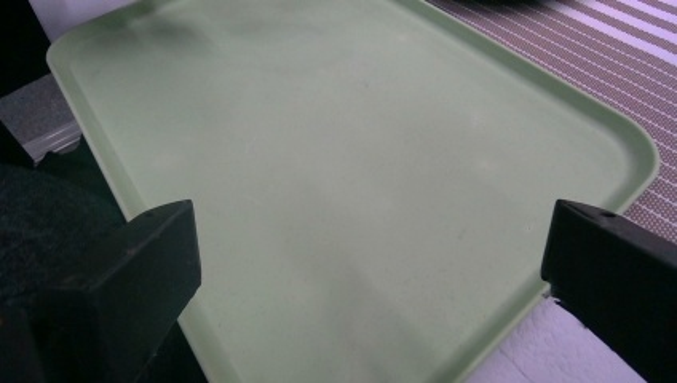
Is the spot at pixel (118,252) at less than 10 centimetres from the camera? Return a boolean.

True

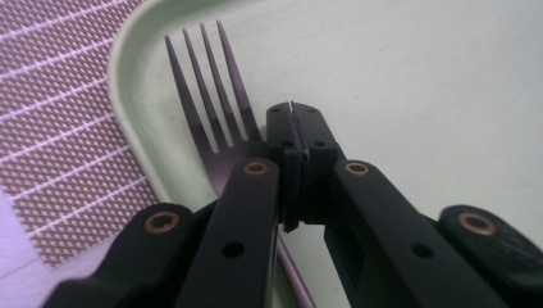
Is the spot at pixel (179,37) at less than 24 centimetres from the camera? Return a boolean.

True

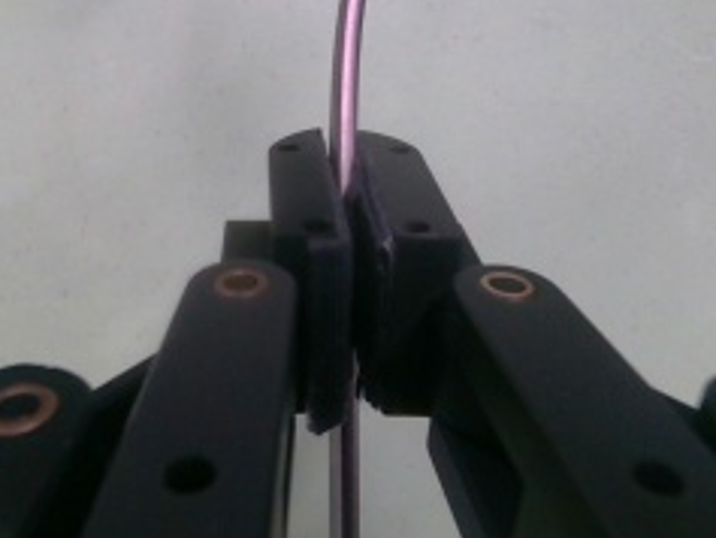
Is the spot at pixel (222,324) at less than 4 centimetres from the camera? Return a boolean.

False

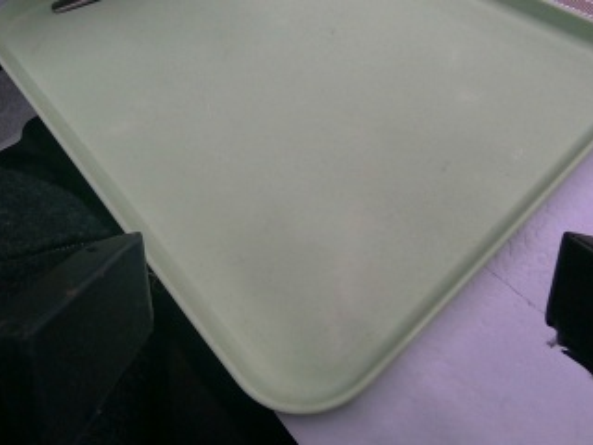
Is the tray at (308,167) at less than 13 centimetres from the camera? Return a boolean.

False

